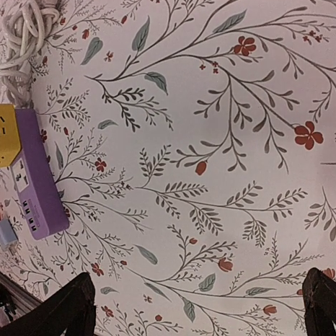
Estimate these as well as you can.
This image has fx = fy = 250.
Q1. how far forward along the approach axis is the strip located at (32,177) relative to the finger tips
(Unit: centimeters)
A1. 14 cm

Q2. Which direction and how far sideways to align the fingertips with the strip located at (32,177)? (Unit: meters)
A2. 0.18 m to the left

